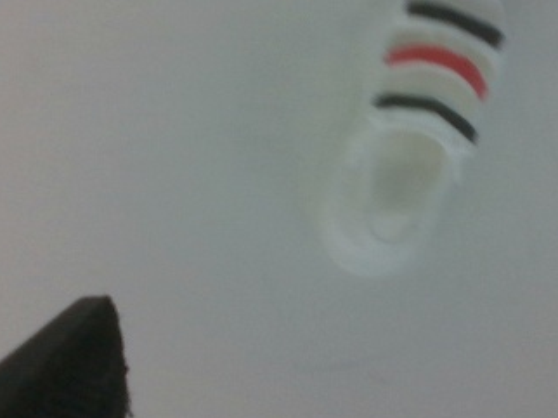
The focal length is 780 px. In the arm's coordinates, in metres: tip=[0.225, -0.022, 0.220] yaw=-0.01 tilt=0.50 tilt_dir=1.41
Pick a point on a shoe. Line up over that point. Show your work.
Shoe: at (413, 117)
Where the gripper would land: (320, 272)
Gap right in the image: about 0.037 m
Gap up in the image: about 0.059 m
Image right, in the arm's axes = (cos(yaw), sin(yaw)) = (cos(-0.01), sin(-0.01)) = (1.000, -0.010)
Image up, in the arm's axes = (-sin(yaw), cos(yaw)) = (0.010, 1.000)
Move = gap right * image right + gap up * image up = 0.037 * (1.000, -0.010) + 0.059 * (0.010, 1.000) = (0.038, 0.059) m
New position = tip + move = (0.225, -0.022) + (0.038, 0.059) = (0.263, 0.037) m
Distance to move = sqrt(0.038^2 + 0.059^2) = 0.070 m
Lined up before the move (within 0.02 m)? 0.070 >= 0.02, so no
